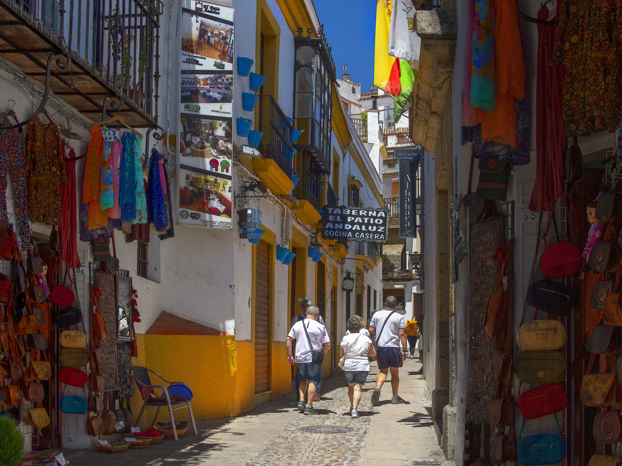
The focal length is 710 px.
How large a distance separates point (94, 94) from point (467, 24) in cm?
355

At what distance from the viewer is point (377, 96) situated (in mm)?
40411

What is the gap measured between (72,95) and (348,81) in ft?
112

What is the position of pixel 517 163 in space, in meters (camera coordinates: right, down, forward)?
(1.35, -0.45, 4.66)

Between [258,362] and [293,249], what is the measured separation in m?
4.44

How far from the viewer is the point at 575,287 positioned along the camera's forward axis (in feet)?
13.9

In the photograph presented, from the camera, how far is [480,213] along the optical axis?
5.30 m

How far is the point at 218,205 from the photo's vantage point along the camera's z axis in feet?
30.7

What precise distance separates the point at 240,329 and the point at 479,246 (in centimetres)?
549

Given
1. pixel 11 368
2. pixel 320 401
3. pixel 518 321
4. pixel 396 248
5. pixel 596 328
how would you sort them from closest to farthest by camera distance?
pixel 596 328 < pixel 518 321 < pixel 11 368 < pixel 320 401 < pixel 396 248

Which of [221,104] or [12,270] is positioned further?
[221,104]

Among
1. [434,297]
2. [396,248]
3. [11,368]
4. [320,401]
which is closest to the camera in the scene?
[11,368]

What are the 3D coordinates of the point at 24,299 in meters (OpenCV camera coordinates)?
(-2.42, 0.57, 5.95)

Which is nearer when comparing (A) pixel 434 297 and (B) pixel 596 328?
(B) pixel 596 328

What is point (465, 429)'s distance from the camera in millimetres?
5591

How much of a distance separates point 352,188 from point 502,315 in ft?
64.8

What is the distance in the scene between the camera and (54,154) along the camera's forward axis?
6.35 meters

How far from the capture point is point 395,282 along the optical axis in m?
36.1

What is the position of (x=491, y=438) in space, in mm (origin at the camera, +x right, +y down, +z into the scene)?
(1233, 1407, 4849)

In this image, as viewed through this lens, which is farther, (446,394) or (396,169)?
(396,169)

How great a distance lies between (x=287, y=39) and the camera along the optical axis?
44.7ft

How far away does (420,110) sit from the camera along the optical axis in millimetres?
8598

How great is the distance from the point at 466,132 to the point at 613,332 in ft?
9.07
